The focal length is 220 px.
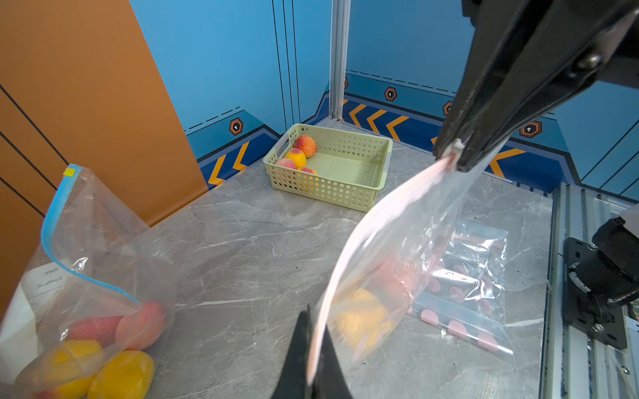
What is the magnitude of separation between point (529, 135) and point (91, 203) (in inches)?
37.06

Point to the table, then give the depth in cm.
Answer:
(248, 242), 48.7 cm

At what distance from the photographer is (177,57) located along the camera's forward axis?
0.46m

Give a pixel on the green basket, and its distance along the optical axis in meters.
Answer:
[328, 193], 0.539 meters

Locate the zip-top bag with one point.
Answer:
(397,238)

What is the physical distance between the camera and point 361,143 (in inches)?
25.44

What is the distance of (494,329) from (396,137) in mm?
631

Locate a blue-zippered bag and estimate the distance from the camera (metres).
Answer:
(103, 242), 0.304 metres

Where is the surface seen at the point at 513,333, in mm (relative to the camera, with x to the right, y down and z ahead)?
(320, 207, 357)

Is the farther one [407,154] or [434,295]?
[407,154]

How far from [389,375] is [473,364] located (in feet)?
0.42

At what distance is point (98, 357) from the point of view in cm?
25.5

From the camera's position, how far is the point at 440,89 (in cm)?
67.9

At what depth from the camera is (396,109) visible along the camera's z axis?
0.79m

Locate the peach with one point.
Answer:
(363, 317)

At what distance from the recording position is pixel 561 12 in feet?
0.27

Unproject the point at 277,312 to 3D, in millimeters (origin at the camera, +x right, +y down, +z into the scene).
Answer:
(-62, 189, 387)

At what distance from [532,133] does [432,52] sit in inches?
13.18

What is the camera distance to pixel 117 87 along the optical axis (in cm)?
40.2

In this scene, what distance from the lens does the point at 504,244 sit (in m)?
0.47

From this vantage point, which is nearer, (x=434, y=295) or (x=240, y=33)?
(x=434, y=295)

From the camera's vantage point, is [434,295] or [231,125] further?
[231,125]
